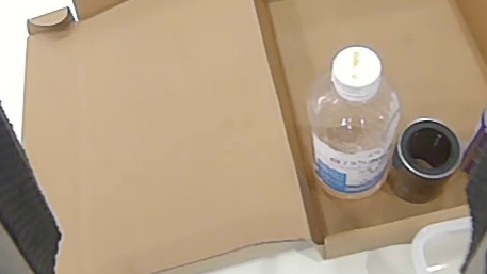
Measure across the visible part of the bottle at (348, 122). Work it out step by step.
Real span ~ 6.1 cm
Edges: (312, 128), (398, 116)
Span in the image = sqrt((398 - 312)**2 + (128 - 116)**2) = 87 px
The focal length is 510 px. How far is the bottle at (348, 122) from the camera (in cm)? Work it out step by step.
Depth = focal length * real span / span in the image = 510 * 6.1 / 87 = 35.8 cm
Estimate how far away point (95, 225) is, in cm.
45.7
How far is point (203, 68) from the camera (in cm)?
48.4
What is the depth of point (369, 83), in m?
0.315
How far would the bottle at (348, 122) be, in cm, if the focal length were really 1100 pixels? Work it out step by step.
Depth = focal length * real span / span in the image = 1100 * 6.1 / 87 = 77.1 cm
